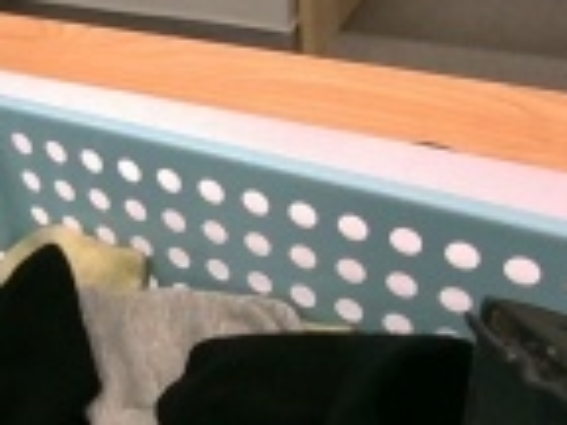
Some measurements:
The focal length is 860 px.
Q1. What's the distance from my viewpoint to the surface at x=159, y=143 (cm)?
A1. around 25.9 cm

Q2. what is distance of the surface at x=100, y=379 to the camera
Measure in cm.
A2. around 23.6 cm

Q3. Is the separation between the surface at x=61, y=367 and the camera under 30 cm? (Y/N)
A3. Y

Q4. How far from the camera would you say the surface at x=179, y=5 is (cm)?
A4. around 166.0 cm

Q5. Assess if the surface at x=92, y=411 is at a larger distance from the camera than the surface at x=127, y=25. (Y/N)
A5. N

